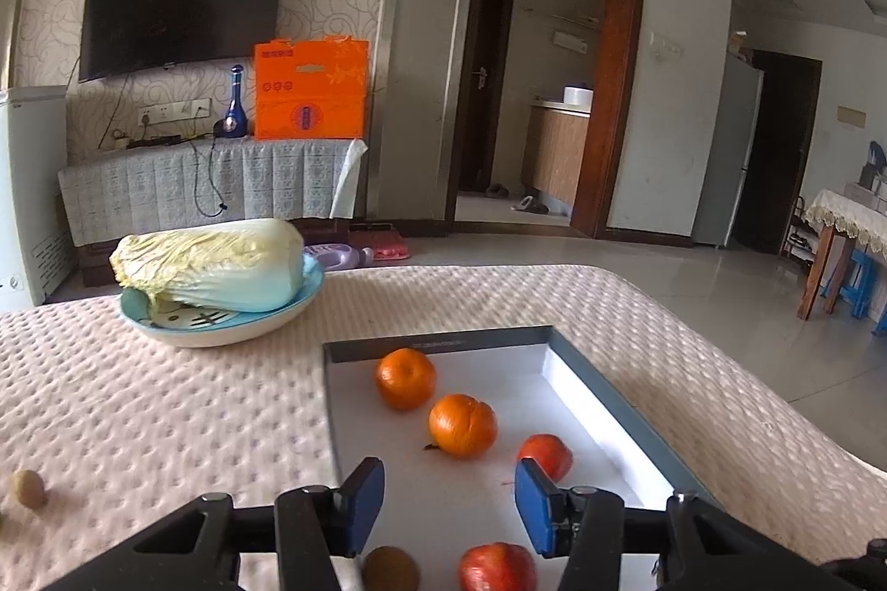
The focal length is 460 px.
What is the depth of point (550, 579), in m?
0.200
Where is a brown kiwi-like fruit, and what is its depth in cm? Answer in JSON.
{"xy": [391, 570], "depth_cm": 17.9}
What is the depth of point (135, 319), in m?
0.331
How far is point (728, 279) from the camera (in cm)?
242.0
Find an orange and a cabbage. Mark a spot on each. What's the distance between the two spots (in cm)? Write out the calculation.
Orange: at (405, 374), depth ≈ 28.7 cm
Cabbage: at (245, 267), depth ≈ 35.1 cm
Gap across the image ≈ 16.8 cm
Depth gap = 35.1 − 28.7 = 6.4 cm
Total distance = √(gap across the image² + depth gap²) = √(16.8² + 6.4²) = 18.0 cm
